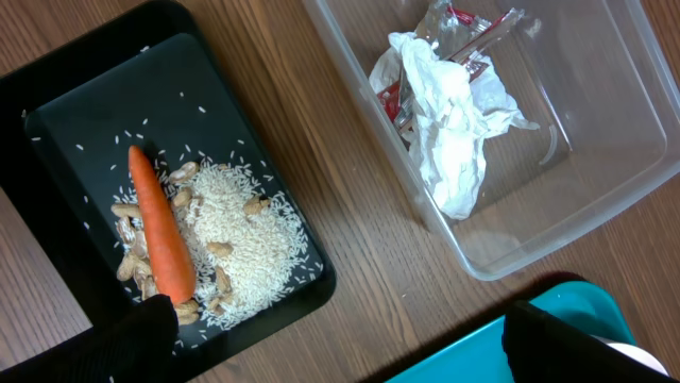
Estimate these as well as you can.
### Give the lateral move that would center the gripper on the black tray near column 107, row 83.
From here, 20.0 cm left.

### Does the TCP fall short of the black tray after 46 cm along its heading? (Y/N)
N

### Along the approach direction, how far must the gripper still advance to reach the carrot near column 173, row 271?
15.3 cm more.

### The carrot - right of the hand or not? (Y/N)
N

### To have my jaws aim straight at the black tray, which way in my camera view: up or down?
Up in the wrist-cam view.

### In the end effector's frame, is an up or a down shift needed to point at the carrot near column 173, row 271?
Go down.

